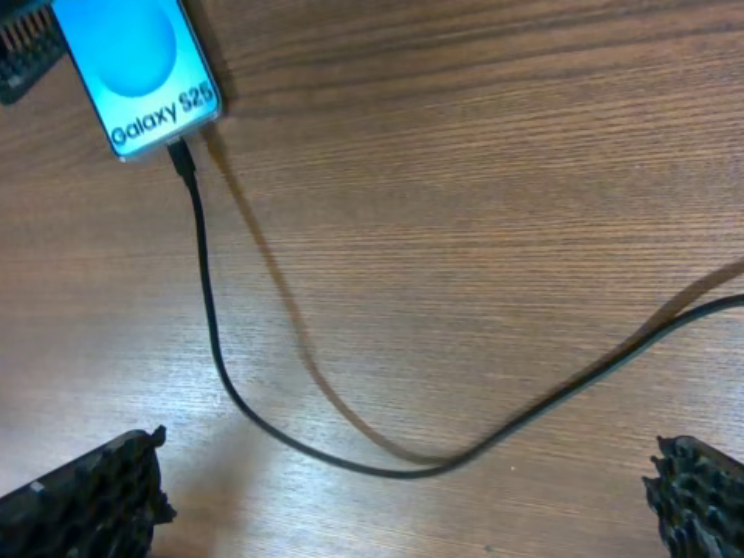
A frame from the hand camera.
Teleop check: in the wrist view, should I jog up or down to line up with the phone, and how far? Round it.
7 cm up.
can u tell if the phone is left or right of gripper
Left.
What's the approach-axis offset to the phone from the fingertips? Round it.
21 cm.
